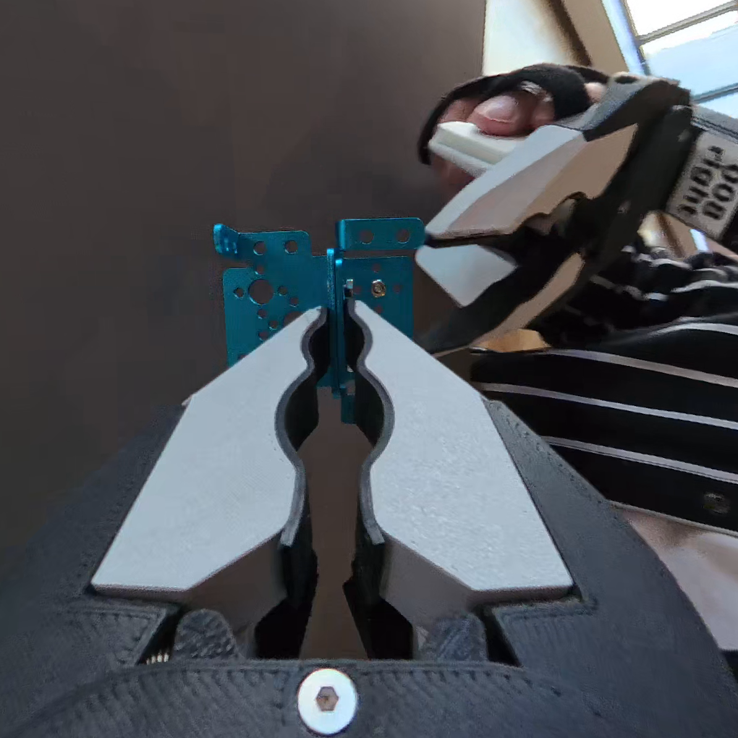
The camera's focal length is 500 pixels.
Input: distance the blue metal bracket seen at (262,298) and the surface at (304,227)
Report lengths in centimetres. Return JSON.
Output: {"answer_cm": 8.0}
Input: I need to know which of the surface at (640,557) and the blue metal bracket seen at (262,298) is farther from the camera. Return JSON.
Output: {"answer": "blue metal bracket seen at (262,298)"}
Input: The surface at (599,25) is how far from the camera? Report lengths in centimetres. Return JSON.
Output: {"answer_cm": 394.2}
Input: Tell me the distance from the viewpoint to the surface at (104,63). Report lengths in centimetres. Return JSON.
Output: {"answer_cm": 15.8}
Input: Relative to the camera, is the surface at (680,450) nearer than the surface at (352,37)? Return JSON.
Output: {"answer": false}
Input: Can you tell me which is farther away, the surface at (237,88) or the surface at (304,227)? Return JSON.
Output: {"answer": "surface at (304,227)"}
